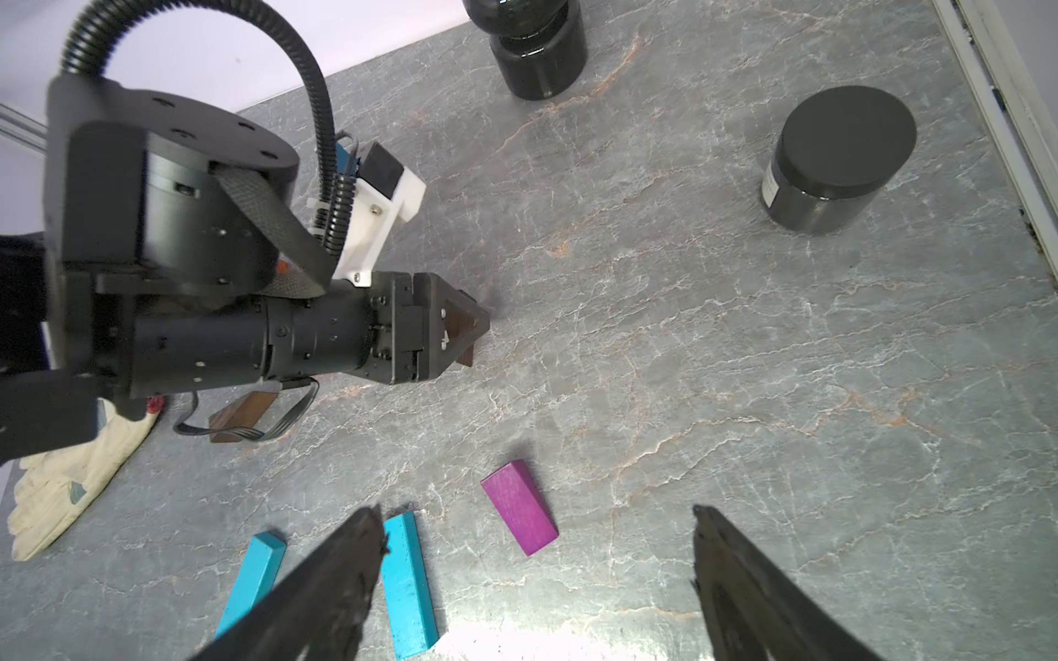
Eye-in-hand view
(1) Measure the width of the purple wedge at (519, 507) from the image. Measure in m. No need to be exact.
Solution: About 0.03 m
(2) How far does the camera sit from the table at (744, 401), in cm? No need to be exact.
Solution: About 26 cm
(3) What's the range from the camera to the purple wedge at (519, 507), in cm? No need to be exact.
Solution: About 28 cm
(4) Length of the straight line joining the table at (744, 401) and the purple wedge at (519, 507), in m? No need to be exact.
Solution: About 0.18 m
